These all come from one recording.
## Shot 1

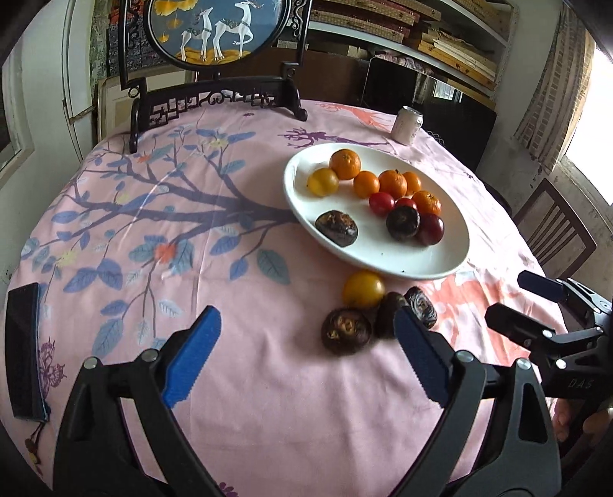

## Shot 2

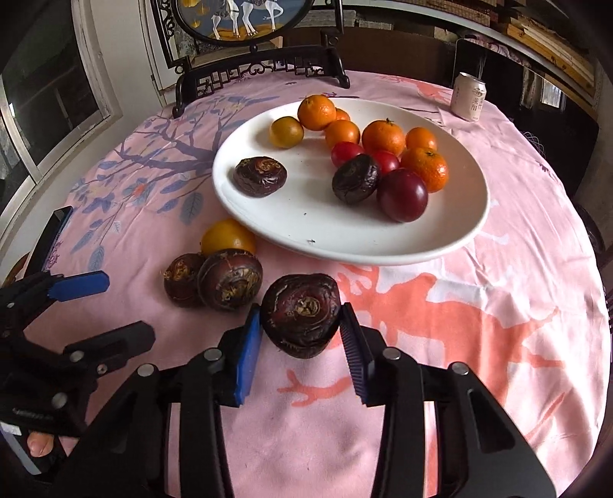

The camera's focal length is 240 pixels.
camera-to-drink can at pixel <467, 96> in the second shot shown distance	27.7cm
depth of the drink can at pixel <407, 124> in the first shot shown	46.8cm
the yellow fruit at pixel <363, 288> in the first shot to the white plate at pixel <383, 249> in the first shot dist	8.2cm
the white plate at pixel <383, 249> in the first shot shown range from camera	25.1cm
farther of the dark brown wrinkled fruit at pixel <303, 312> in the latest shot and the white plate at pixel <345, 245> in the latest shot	the white plate
